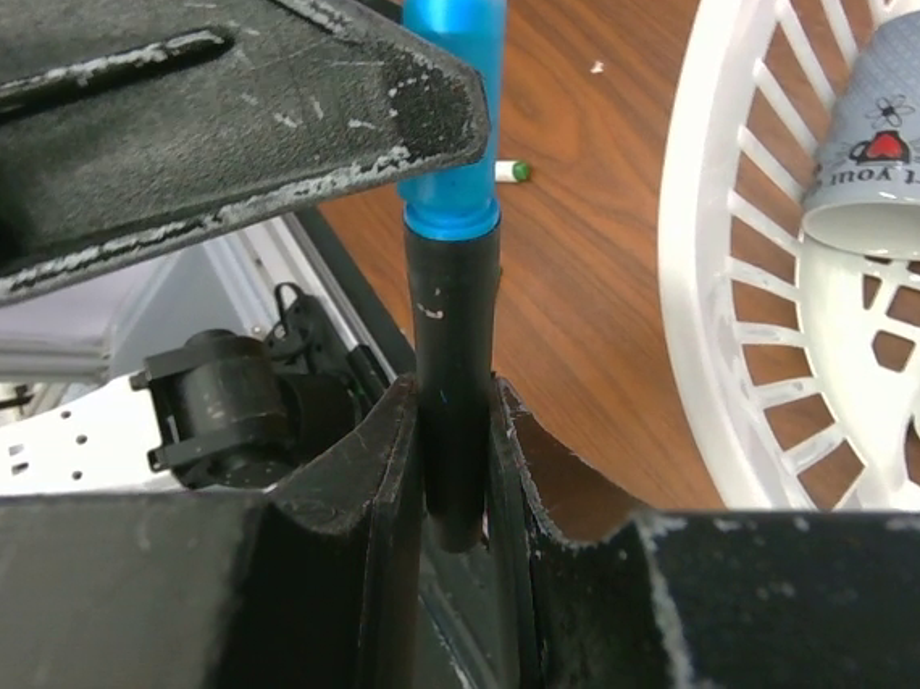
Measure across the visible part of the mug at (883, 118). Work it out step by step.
Real size ≈ 9.7 cm
Edge pixels: (883, 25), (883, 257)
Size in pixels = 257 - 25 = 232 px
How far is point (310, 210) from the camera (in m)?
0.527
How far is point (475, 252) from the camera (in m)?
0.100
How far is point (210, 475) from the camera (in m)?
0.346
